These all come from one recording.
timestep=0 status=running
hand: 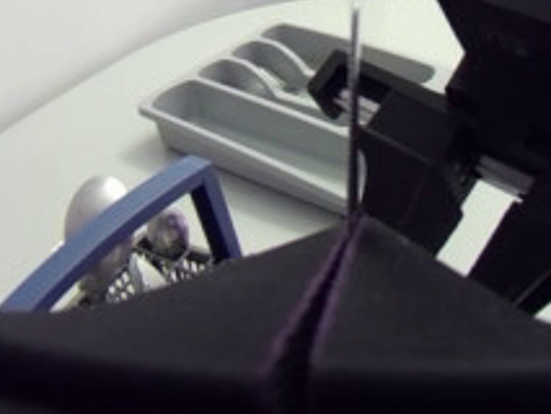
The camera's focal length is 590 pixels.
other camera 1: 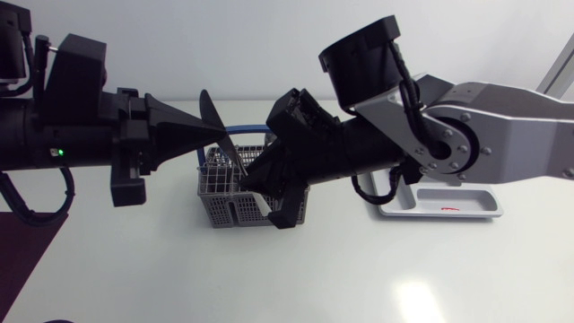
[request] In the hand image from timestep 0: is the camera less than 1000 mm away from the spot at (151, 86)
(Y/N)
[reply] Y
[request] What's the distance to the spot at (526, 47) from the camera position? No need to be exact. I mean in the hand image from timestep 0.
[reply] 131 mm
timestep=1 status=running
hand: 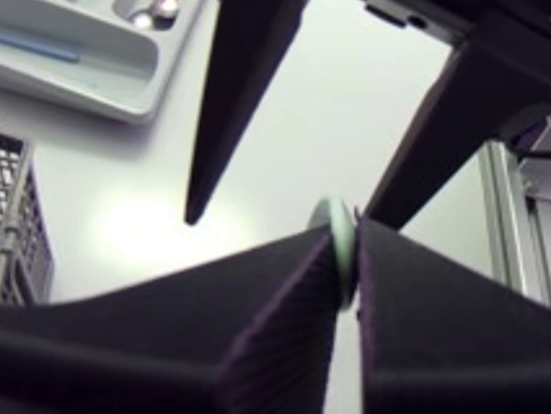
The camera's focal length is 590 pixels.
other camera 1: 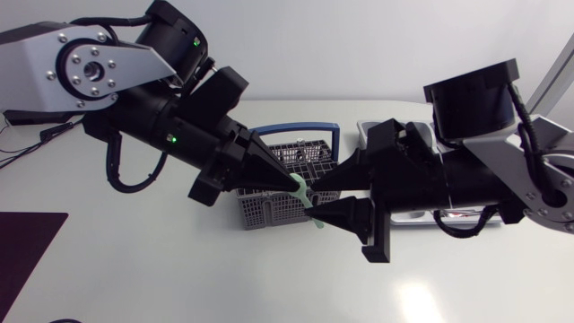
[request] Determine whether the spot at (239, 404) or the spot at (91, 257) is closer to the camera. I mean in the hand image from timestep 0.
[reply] the spot at (239, 404)
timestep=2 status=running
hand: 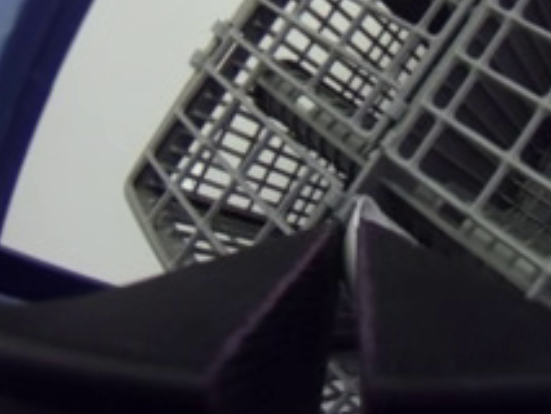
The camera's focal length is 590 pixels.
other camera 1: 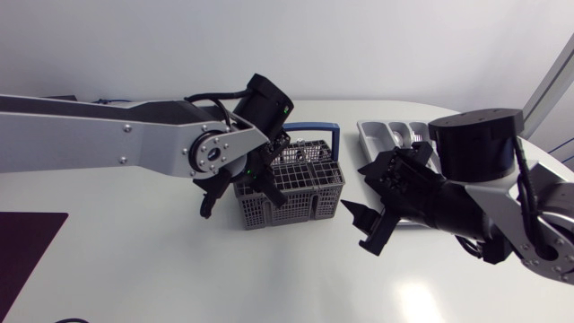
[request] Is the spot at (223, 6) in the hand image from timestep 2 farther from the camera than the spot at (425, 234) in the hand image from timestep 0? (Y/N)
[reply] Y
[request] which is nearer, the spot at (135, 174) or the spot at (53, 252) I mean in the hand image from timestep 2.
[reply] the spot at (135, 174)
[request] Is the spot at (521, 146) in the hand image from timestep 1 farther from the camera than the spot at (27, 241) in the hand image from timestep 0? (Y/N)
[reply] N
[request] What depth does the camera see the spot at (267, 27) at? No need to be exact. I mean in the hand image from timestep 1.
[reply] 148 mm
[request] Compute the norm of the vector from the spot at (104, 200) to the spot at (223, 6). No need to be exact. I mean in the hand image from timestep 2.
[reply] 156 mm
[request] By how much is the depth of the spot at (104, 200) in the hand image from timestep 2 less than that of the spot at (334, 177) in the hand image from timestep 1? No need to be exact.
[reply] 60 mm
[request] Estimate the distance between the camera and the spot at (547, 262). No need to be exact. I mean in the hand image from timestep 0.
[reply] 149 mm
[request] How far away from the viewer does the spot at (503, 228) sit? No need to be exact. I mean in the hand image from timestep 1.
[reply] 436 mm
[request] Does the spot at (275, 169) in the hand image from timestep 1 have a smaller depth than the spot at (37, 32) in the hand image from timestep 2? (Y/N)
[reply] N
